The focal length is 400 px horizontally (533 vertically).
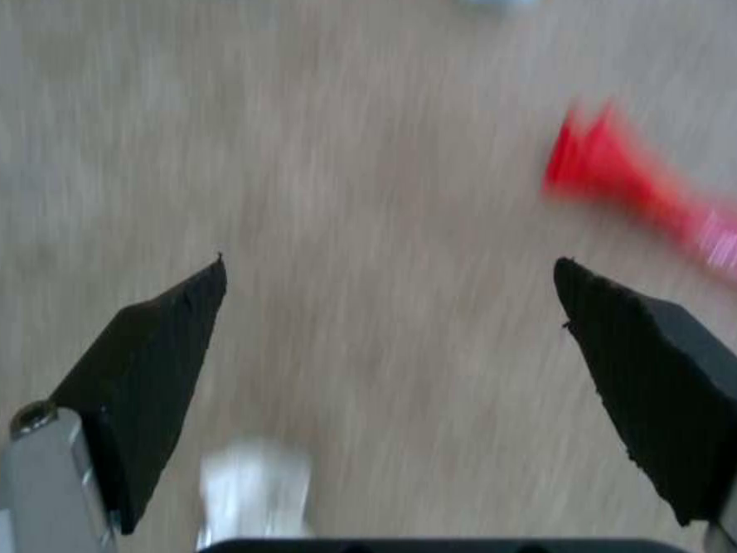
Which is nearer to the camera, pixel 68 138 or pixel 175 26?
pixel 68 138

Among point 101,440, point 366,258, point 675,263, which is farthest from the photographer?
point 675,263

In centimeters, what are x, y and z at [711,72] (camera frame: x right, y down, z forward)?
(41.1, -18.3, 48.8)

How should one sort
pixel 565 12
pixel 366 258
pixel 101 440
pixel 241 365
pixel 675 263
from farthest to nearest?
pixel 565 12, pixel 675 263, pixel 366 258, pixel 241 365, pixel 101 440

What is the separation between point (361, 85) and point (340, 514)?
0.859ft

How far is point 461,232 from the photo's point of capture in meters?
0.31

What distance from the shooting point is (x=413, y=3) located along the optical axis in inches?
16.54

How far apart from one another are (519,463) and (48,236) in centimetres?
31.1

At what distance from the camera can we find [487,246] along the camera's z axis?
31.2 cm

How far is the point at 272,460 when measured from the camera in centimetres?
21.9

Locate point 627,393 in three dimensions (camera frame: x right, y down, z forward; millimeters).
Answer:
(60, 20, 95)

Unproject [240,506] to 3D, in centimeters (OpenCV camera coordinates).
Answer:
(-6.4, 8.7, 20.1)

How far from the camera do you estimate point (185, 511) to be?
20.5cm

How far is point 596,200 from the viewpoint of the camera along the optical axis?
1.171 feet

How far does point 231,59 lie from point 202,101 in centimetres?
4.5

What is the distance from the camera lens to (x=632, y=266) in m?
0.34

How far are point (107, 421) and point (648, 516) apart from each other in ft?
0.99

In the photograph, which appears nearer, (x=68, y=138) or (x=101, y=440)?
(x=101, y=440)

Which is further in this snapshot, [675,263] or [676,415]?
[675,263]

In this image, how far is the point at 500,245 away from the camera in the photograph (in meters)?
0.32

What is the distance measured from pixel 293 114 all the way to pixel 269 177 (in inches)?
2.09

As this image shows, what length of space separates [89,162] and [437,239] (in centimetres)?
24.9

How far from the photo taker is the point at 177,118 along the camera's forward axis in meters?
0.30
